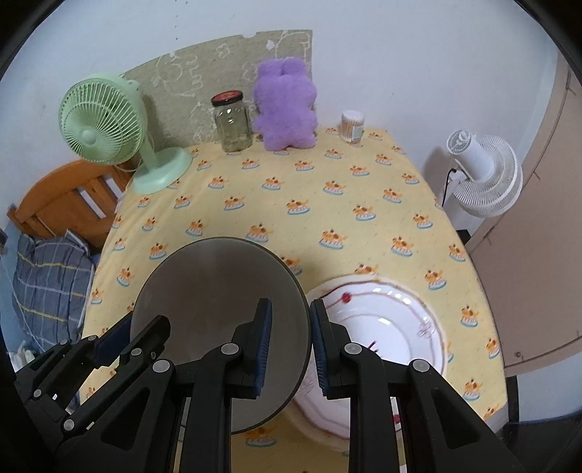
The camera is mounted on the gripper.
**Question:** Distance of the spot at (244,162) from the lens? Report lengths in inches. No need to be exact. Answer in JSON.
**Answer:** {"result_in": 18}

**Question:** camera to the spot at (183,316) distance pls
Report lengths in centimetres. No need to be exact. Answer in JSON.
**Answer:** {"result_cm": 15}

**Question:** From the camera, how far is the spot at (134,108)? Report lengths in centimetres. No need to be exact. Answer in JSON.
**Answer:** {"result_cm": 25}

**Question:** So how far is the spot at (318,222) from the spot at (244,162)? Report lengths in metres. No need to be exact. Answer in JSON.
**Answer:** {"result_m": 0.23}

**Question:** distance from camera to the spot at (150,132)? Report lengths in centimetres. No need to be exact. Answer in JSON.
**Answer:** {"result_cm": 47}

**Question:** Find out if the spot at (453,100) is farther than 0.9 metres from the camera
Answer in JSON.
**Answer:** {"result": false}

